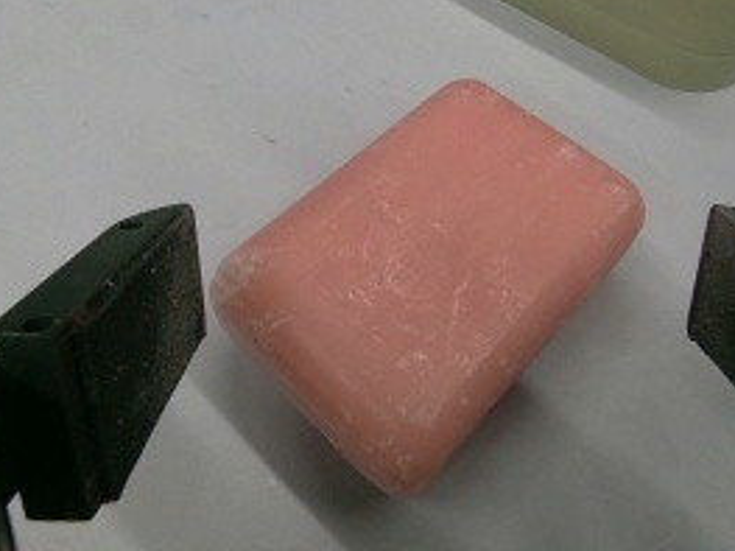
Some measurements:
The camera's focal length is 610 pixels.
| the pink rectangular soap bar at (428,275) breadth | 2 inches |
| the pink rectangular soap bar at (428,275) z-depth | 4 inches |
